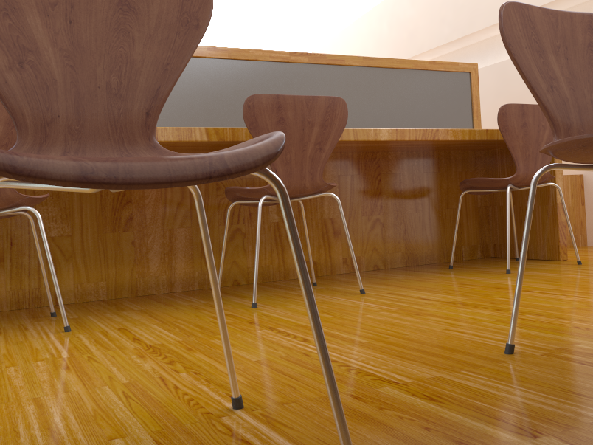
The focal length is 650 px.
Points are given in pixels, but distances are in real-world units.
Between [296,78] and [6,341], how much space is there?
5.68ft

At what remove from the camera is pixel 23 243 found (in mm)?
2416

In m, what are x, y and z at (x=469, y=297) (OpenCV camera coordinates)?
(0.54, 0.23, 2.05)

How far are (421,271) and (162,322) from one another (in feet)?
4.43

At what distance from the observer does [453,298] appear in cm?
203

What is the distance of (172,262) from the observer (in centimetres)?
266

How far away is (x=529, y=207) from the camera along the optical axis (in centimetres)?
125

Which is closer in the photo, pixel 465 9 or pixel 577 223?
pixel 577 223

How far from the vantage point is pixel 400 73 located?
3.21 meters

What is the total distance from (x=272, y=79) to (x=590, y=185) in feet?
6.60

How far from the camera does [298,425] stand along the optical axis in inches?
36.3

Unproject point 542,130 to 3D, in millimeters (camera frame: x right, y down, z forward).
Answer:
(1029, -386, 2712)

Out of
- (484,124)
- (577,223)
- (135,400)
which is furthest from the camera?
(484,124)

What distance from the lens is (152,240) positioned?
262 cm

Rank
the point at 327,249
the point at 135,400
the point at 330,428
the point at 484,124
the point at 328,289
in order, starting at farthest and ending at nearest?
the point at 484,124 → the point at 327,249 → the point at 328,289 → the point at 135,400 → the point at 330,428

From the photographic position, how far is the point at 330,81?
3.04 metres

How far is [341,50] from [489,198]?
318cm

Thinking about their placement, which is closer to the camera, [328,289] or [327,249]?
[328,289]

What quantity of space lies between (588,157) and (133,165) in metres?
0.85

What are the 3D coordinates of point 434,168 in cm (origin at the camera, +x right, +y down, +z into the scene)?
(69, -27, 324)

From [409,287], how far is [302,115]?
2.42ft

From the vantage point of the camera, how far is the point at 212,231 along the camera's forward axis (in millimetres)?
2733

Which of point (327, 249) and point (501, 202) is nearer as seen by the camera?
point (327, 249)
